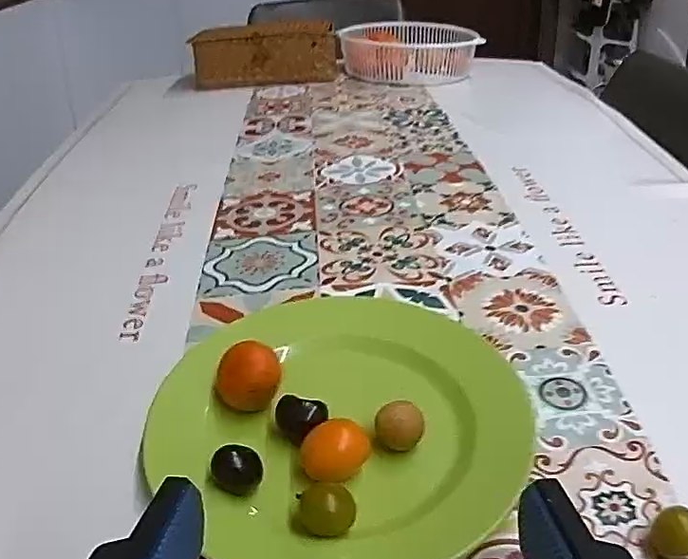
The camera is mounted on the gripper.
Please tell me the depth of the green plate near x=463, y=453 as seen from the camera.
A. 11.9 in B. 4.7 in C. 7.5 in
A
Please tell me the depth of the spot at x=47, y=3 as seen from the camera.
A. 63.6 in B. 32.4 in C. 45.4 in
A
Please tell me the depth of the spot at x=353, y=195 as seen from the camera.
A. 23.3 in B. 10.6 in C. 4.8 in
A
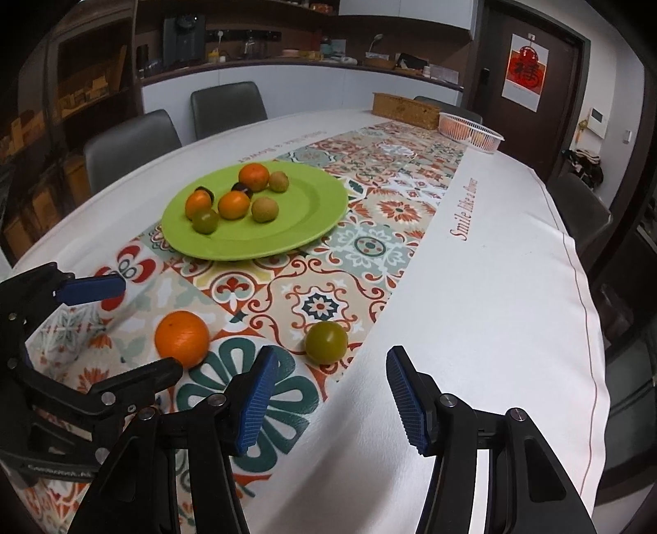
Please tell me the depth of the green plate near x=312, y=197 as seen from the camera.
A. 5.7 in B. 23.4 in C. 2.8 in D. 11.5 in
D
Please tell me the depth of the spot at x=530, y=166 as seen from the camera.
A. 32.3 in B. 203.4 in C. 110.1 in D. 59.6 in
D
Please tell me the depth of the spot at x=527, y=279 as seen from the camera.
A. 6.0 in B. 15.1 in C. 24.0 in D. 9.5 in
D
